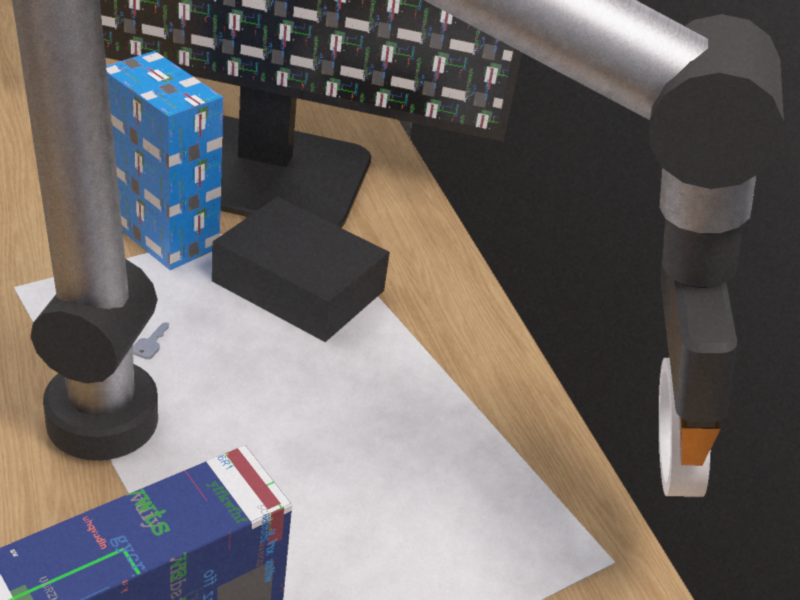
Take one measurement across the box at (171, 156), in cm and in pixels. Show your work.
Real size ≈ 19.5 cm
Edge pixels: (161, 56), (182, 264)
Apparent size = √((182 - 161)² + (264 - 56)²) = 209 px
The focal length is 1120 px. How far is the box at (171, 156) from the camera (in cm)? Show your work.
Depth = focal length · real size / apparent size = 1120 · 19.5 / 209 = 104.5 cm
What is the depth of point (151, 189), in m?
1.028
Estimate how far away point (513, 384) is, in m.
1.005
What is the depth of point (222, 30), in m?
1.111
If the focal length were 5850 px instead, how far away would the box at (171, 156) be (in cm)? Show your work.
Depth = focal length · real size / apparent size = 5850 · 19.5 / 209 = 545.8 cm
